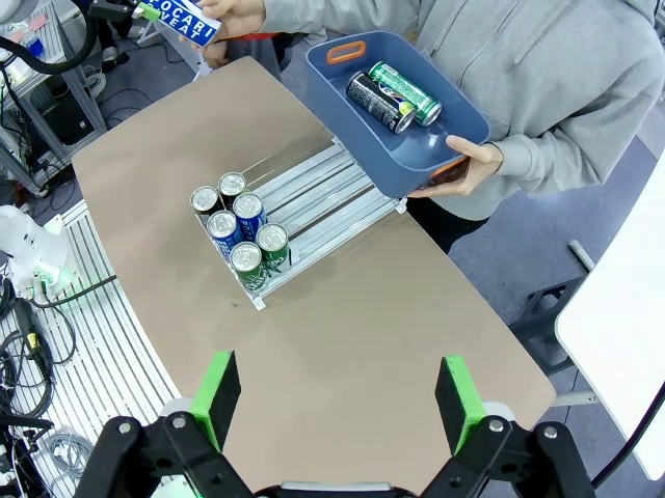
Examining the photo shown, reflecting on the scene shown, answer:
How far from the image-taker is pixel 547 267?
1760 millimetres

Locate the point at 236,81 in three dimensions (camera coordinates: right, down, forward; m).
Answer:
(-0.262, -0.483, 0.927)

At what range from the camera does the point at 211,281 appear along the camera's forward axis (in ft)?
2.364

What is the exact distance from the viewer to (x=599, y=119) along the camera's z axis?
457 millimetres

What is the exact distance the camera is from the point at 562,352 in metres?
1.590

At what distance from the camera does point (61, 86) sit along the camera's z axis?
1.761m

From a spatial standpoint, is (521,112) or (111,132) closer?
(521,112)

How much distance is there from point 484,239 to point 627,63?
1.500 m

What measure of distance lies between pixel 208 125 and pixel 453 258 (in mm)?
1311

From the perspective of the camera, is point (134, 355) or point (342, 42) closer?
point (342, 42)

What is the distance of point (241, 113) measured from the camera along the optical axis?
883mm

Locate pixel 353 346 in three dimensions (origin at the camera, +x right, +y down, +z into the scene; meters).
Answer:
(0.041, 0.167, 0.687)

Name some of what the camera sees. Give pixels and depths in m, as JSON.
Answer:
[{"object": "dispenser", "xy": [323, 191], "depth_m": 0.799}]

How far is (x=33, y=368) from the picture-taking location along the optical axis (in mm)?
730

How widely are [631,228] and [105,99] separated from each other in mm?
2797

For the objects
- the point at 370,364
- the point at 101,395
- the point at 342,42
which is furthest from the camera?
the point at 101,395

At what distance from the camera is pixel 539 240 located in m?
1.814

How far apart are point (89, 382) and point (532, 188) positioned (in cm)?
104.5
